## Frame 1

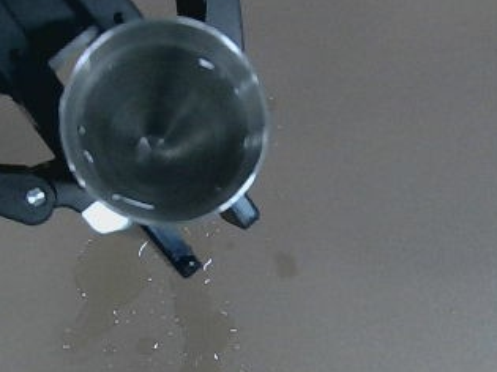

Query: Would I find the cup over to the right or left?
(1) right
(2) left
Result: 2
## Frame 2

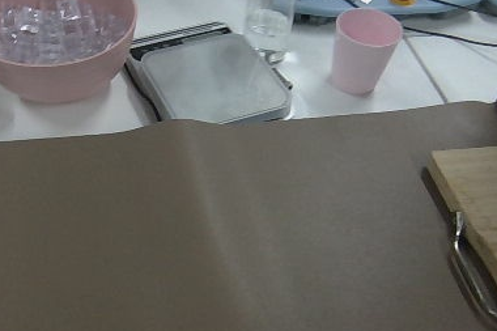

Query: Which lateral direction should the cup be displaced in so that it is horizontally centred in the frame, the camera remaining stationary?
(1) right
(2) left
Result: 2
